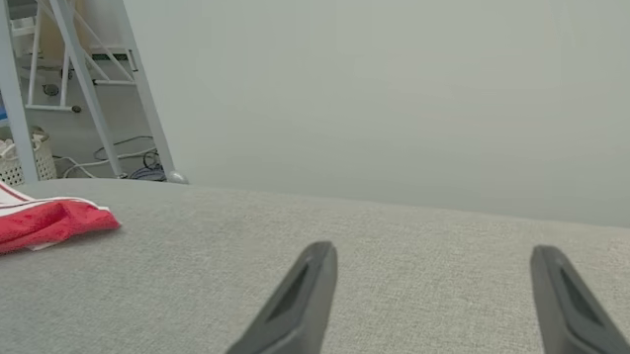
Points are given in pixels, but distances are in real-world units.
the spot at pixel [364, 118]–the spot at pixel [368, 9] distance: 14.5 centimetres.
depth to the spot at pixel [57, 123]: 231.6 centimetres.
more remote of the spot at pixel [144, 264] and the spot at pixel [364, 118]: The spot at pixel [364, 118].
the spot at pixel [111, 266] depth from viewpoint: 41.9 centimetres.
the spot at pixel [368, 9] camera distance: 62.5 centimetres.
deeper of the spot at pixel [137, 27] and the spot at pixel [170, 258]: The spot at pixel [137, 27].
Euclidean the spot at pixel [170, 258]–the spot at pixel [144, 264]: 1.9 centimetres.
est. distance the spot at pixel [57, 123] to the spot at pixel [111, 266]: 212.3 centimetres.
